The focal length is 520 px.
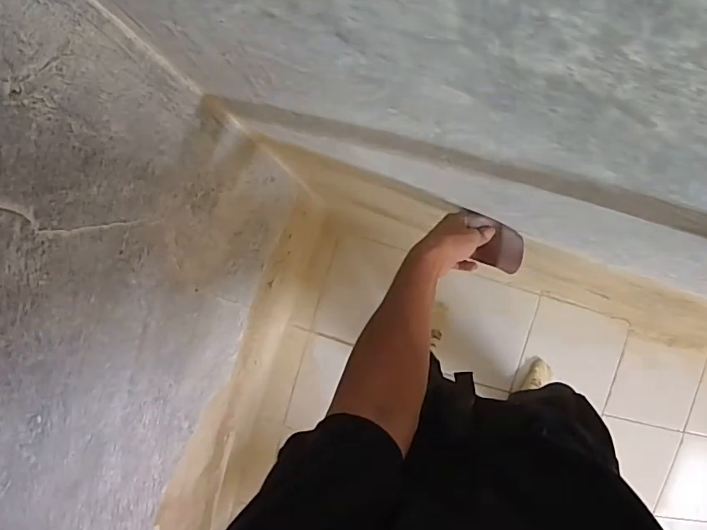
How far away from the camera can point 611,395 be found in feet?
4.574

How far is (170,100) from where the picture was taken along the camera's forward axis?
52.2cm

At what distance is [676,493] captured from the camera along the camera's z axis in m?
1.321

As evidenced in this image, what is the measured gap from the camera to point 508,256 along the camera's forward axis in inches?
27.20

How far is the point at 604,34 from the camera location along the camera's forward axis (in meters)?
0.166

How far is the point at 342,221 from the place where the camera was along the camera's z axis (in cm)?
146.4

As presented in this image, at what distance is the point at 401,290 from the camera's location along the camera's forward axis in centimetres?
56.6

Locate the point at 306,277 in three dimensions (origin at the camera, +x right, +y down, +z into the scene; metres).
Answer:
(-0.131, 0.036, 1.435)

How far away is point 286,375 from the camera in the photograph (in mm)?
1495

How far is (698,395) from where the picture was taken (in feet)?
4.283

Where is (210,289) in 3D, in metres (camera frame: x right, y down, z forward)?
(-0.248, 0.042, 0.867)
